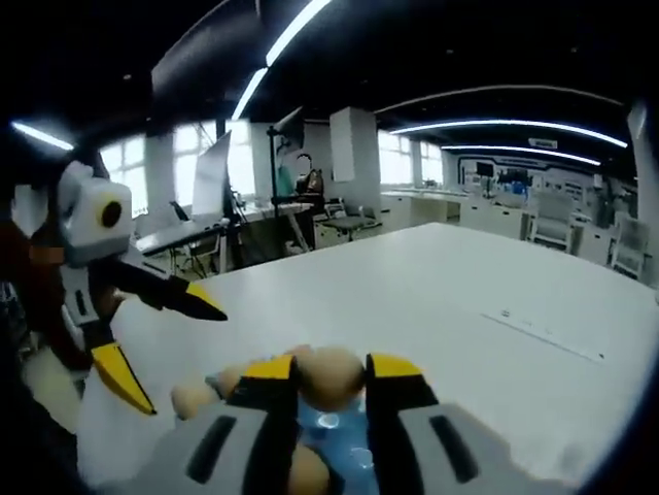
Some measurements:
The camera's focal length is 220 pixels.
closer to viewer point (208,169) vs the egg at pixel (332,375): The egg at pixel (332,375).
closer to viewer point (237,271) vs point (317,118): Point (237,271).
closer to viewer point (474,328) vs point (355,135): Point (474,328).
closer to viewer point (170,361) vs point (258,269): Point (170,361).
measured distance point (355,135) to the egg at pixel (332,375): 442.3 centimetres.
